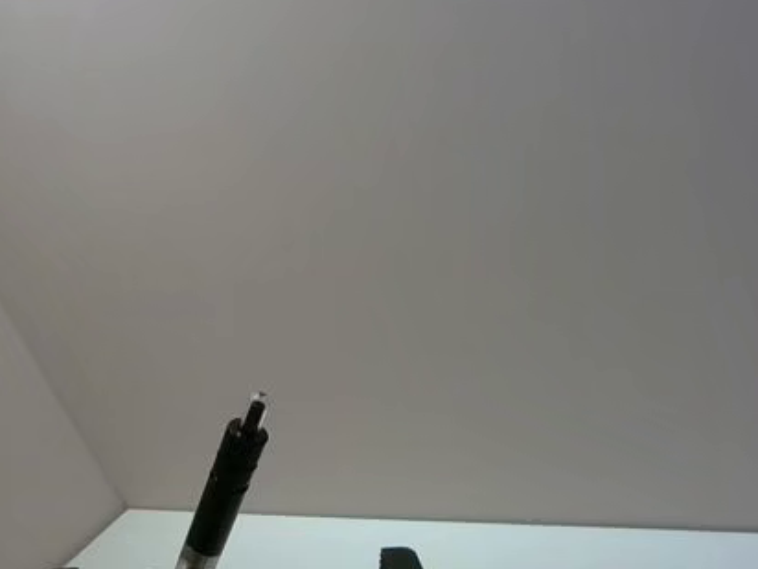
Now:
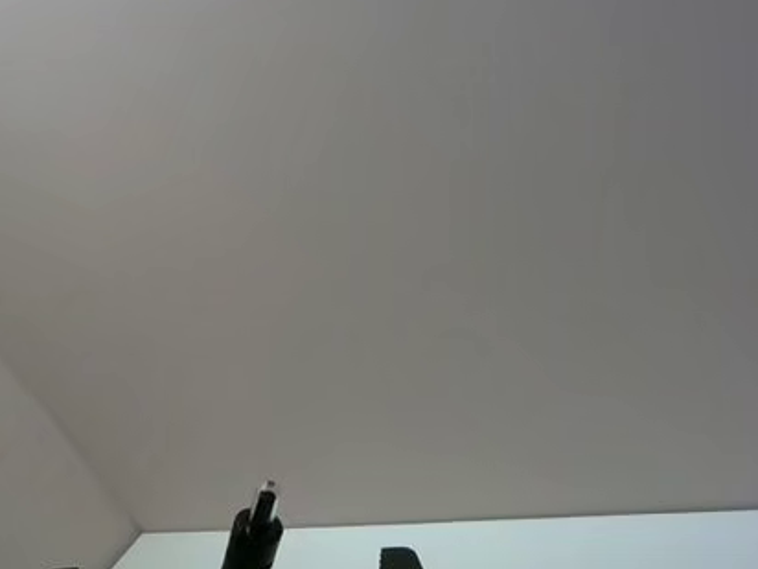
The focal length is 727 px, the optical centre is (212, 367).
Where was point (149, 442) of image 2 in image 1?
[142, 416]
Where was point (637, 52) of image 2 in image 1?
[642, 80]
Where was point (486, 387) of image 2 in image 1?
[471, 388]
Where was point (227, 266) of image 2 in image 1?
[237, 248]
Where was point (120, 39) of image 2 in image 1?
[159, 19]
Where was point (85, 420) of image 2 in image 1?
[82, 389]
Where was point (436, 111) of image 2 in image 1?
[451, 117]
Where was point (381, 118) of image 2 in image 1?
[399, 119]
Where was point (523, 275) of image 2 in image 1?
[516, 282]
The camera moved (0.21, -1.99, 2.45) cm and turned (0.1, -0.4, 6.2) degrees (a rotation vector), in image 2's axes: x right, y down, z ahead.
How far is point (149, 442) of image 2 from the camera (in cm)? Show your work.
In image 1: (142, 416)
Lens distortion: small
Without the rotation = (142, 416) rotated by (-0.1, 0.4, -6.2) degrees = (153, 424)
Disparity in y = 424 − 442 = -18 px
Pixels from centre = 424 − 367 = 57 px
Depth = (focal length × move down − pixels from centre × move ahead) / disparity = (727 × (-1.99) − 57 × 2.45) / (-18) = (-1446.73 − 139.65) / (-18) = -1586.38 / (-18) = 88.1 cm
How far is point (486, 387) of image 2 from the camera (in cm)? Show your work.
In image 1: (471, 388)
Lens distortion: small
Without the rotation = (471, 388) rotated by (-0.1, 0.4, -6.2) degrees = (478, 361)
Disparity in y = 361 − 387 = -26 px
Pixels from centre = 361 − 367 = -6 px
Depth = (focal length × move down − pixels from centre × move ahead) / disparity = (727 × (-1.99) − (-6) × 2.45) / (-26) = (-1446.73 − (-14.7)) / (-26) = -1432.03 / (-26) = 55.1 cm
